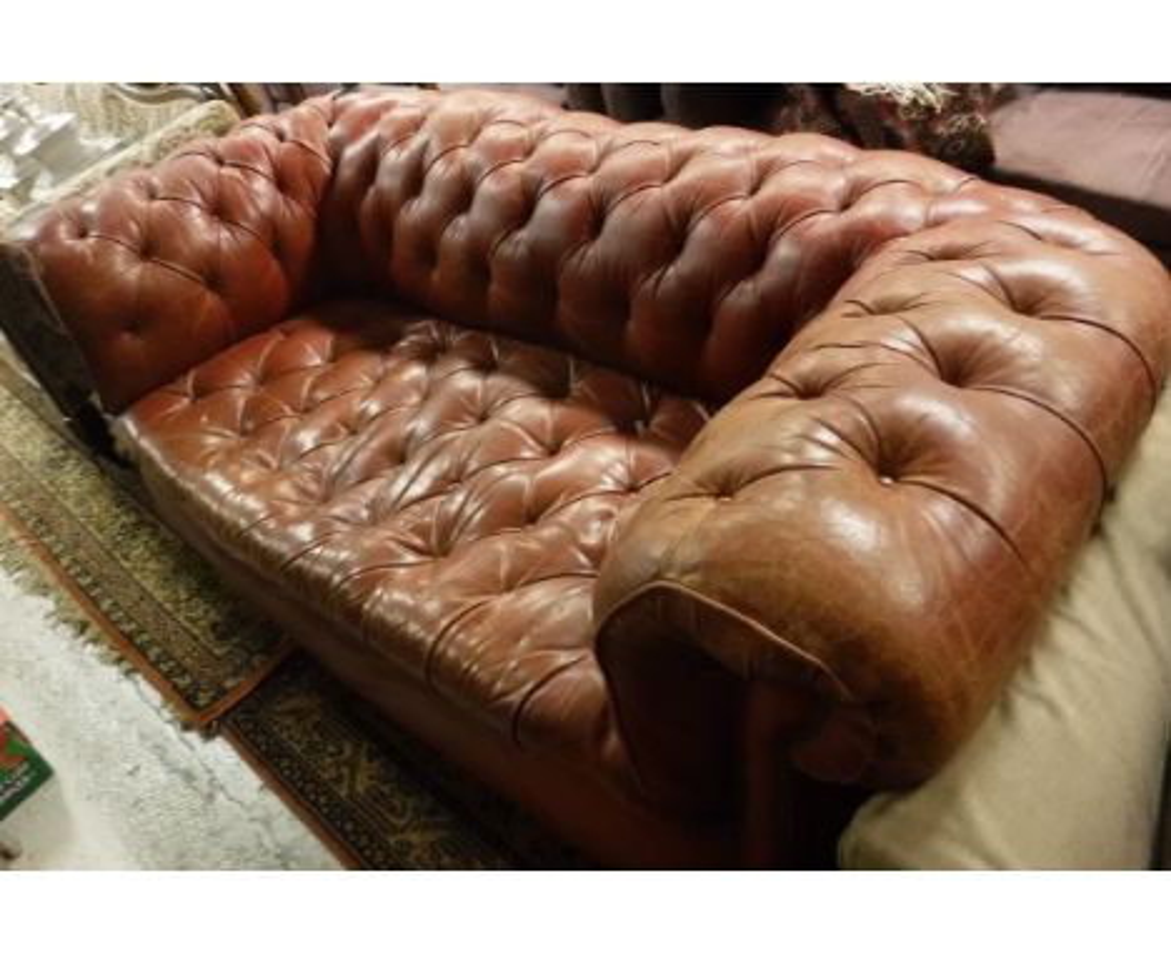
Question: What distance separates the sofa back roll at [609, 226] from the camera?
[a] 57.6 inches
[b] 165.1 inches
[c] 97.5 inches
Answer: [c]

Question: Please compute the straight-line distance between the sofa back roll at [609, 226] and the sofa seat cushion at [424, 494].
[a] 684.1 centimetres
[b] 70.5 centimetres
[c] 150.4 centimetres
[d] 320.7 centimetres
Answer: [b]

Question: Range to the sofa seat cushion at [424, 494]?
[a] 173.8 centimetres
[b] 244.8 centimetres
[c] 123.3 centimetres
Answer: [b]

